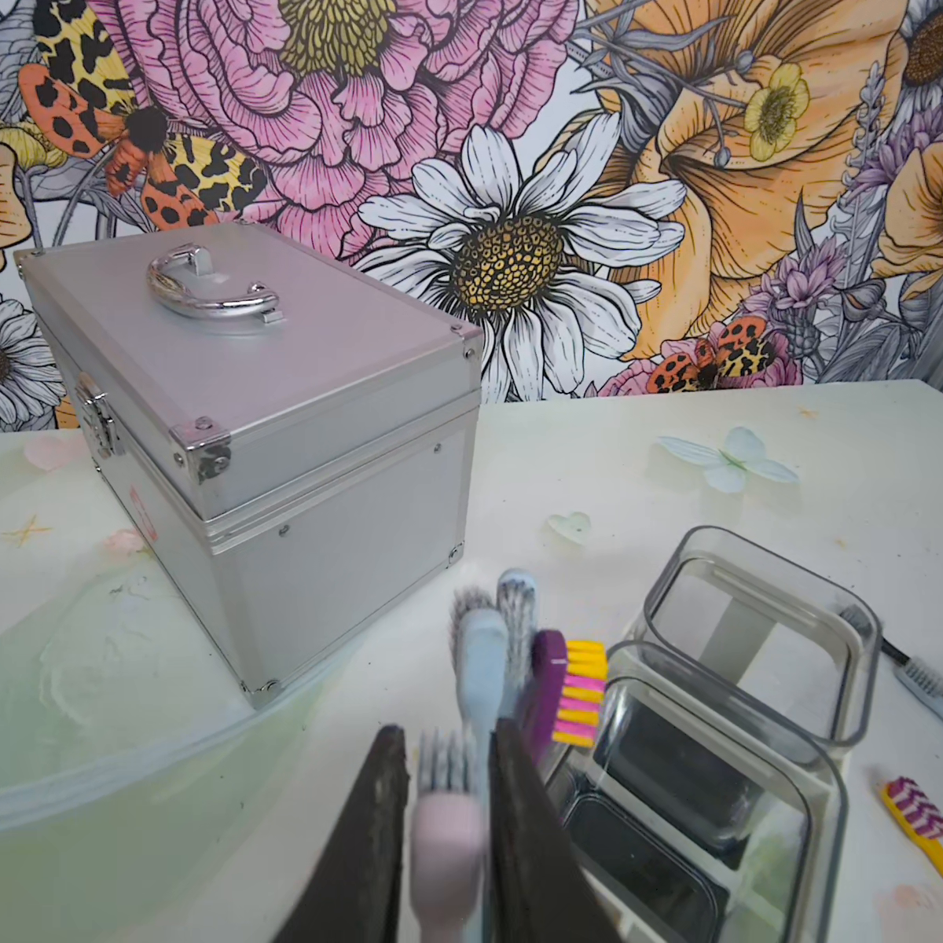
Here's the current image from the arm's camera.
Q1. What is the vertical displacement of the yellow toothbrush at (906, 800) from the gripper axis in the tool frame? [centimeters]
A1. 16.2 centimeters down

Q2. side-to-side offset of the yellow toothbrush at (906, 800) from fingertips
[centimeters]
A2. 21.6 centimeters right

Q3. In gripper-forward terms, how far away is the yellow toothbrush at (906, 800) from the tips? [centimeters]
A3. 9.3 centimeters

